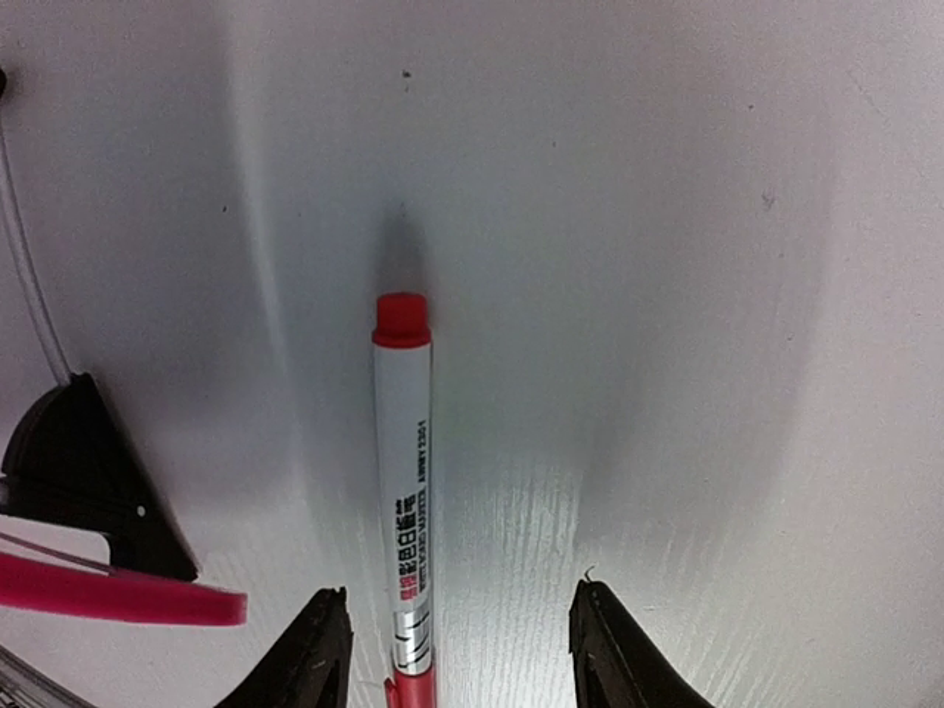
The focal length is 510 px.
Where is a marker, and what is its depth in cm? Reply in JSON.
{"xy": [401, 487], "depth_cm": 9.6}
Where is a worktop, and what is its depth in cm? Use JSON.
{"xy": [664, 295], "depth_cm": 8.5}
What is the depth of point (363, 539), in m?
0.115
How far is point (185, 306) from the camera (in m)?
0.101
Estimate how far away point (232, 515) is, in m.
0.120
